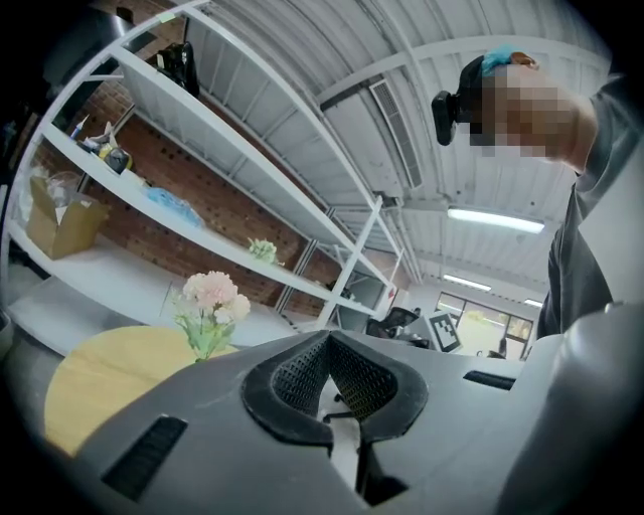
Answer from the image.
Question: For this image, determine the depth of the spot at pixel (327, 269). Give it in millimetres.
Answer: Along the camera's viewing axis, the spot at pixel (327, 269) is 2057 millimetres out.

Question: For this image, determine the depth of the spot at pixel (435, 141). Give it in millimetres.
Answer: Along the camera's viewing axis, the spot at pixel (435, 141) is 1213 millimetres out.

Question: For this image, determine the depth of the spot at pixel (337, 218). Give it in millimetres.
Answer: Along the camera's viewing axis, the spot at pixel (337, 218) is 1909 millimetres out.

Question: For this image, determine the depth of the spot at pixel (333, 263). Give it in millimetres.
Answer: Along the camera's viewing axis, the spot at pixel (333, 263) is 2099 millimetres out.

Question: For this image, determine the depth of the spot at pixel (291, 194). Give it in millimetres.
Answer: Along the camera's viewing axis, the spot at pixel (291, 194) is 753 millimetres out.

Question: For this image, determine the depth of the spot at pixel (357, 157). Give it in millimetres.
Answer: Along the camera's viewing axis, the spot at pixel (357, 157) is 1648 millimetres out.

